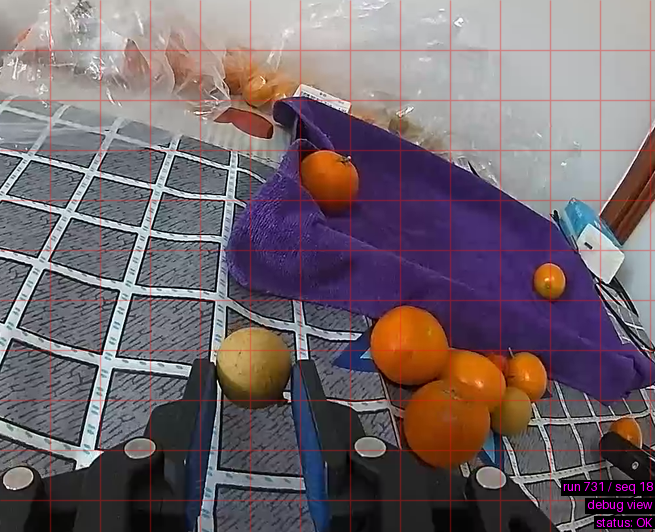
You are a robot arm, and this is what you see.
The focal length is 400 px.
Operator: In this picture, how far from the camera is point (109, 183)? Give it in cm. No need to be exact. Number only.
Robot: 20
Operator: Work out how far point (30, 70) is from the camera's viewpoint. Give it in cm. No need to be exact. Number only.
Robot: 20
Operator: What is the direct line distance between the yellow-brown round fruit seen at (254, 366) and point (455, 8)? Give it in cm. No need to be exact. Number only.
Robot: 51
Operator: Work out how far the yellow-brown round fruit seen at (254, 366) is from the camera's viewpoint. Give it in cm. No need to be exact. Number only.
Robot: 11
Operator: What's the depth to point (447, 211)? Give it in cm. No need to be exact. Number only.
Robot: 37
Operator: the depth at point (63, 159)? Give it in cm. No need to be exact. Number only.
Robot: 19
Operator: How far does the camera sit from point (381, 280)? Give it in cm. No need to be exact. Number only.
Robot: 20
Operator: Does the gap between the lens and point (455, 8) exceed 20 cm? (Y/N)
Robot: Y
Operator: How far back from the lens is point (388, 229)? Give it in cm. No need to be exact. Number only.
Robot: 29
